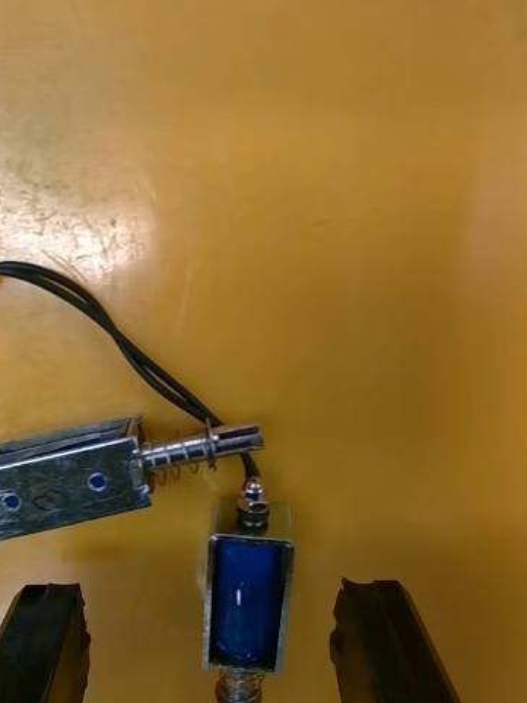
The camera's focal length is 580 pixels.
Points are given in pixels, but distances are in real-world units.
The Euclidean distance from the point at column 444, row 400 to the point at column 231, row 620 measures 6cm.
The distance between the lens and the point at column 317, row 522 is 12cm.
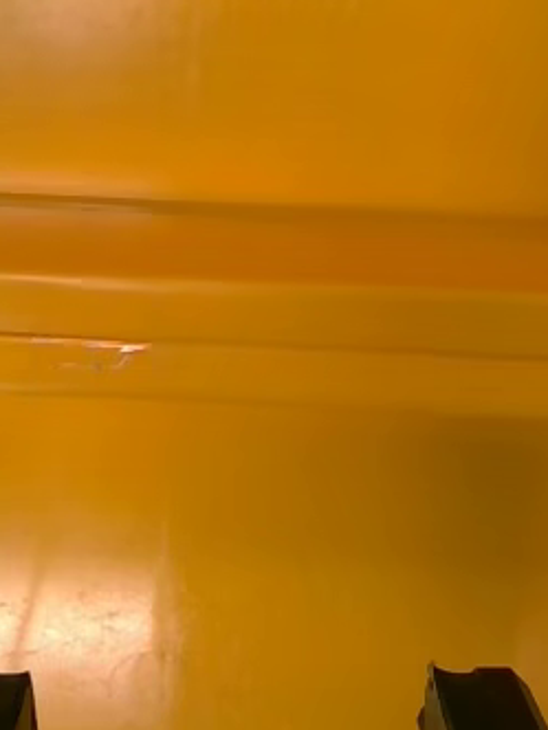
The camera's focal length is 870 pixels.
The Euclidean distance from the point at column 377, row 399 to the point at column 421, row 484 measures 9cm.
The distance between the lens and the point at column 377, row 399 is 20cm.
